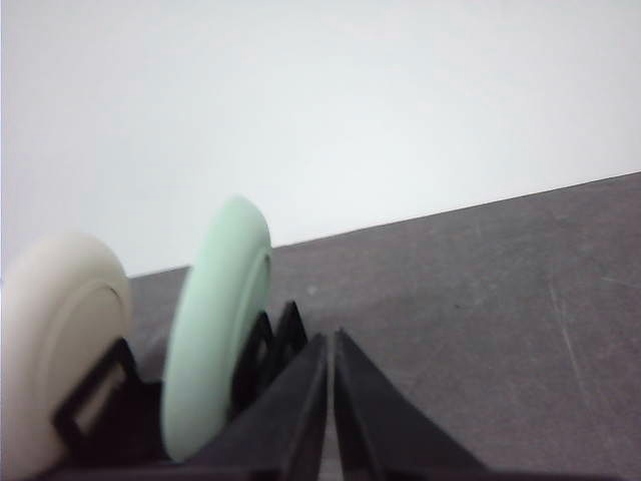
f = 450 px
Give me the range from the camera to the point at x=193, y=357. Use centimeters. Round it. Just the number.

26

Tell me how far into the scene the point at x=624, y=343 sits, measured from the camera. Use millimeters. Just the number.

363

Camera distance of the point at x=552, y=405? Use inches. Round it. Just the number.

13

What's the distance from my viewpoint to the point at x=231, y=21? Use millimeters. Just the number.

662

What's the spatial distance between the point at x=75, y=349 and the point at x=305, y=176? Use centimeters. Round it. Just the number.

45

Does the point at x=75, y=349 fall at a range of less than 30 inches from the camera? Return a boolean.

true

